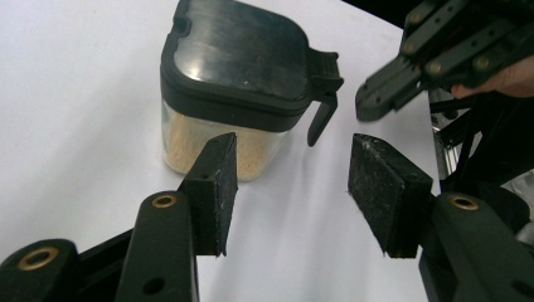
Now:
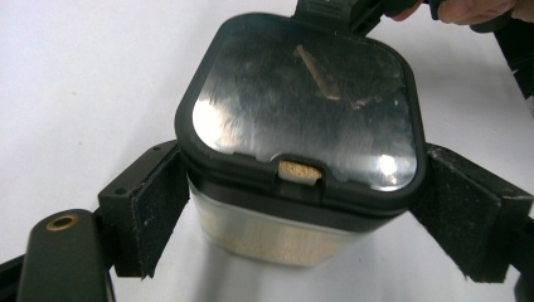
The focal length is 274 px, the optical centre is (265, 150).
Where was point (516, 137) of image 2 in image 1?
[412, 117]
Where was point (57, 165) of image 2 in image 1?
[77, 54]
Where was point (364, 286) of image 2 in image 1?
[279, 171]
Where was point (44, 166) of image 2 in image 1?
[67, 52]
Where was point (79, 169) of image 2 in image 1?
[94, 60]
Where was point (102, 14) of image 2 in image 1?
out of view
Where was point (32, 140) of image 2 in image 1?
[59, 33]
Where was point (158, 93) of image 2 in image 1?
[159, 27]
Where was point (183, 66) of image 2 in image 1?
hidden
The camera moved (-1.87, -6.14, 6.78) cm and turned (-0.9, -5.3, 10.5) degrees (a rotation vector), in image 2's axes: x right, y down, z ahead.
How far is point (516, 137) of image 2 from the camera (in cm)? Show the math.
Match in image 1: (412, 117)
Lens distortion: small
With the camera's turn undone = (412, 117) rotated by (0.9, 5.3, -10.5) degrees = (437, 80)
Shift in x = 437 - 516 = -79 px
Pixels from centre = 437 - 265 = 172 px
Depth = (focal length × move right - pixels from centre × move ahead) / shift = (274 × (-1.87) - 172 × 6.78) / (-79) = (-512.38 - 1166.16) / (-79) = -1678.54 / (-79) = 21.2 cm
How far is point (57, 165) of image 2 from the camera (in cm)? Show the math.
Match in image 1: (77, 54)
Lens distortion: small
With the camera's turn undone = (77, 54) rotated by (0.9, 5.3, -10.5) degrees = (98, 87)
Shift in y = 87 - 165 = -78 px
Pixels from centre = 87 - 150 = -63 px
Depth = (focal length × move down - pixels from centre × move ahead) / shift = (274 × (-6.14) - (-63) × 6.78) / (-78) = (-1682.36 - (-427.14)) / (-78) = -1255.22 / (-78) = 16.1 cm
